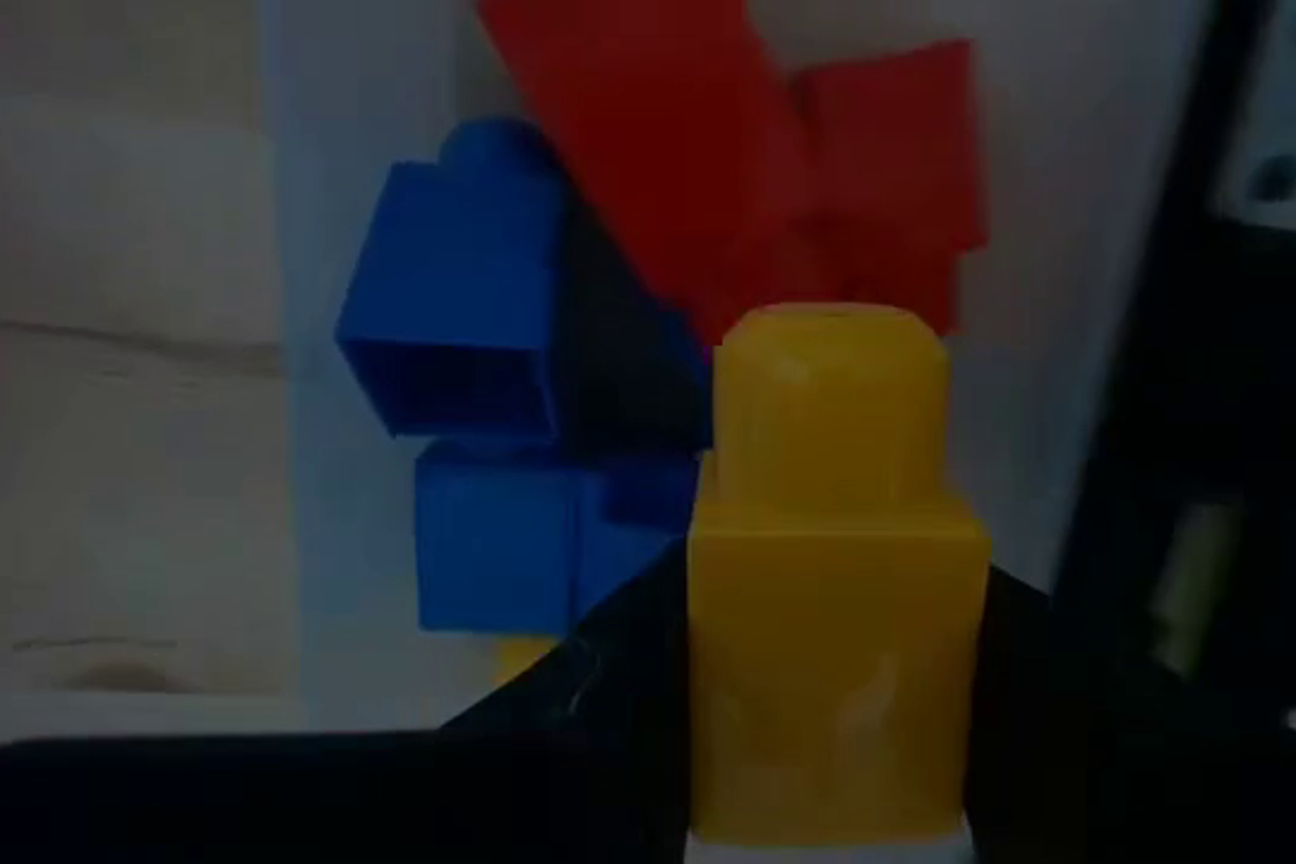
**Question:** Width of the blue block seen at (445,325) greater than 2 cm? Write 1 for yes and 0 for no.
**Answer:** 1

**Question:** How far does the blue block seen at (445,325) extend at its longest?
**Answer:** About 5.6 cm, I think.

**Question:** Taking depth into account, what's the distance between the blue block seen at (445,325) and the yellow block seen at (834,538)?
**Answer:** Just about 7.7 cm.

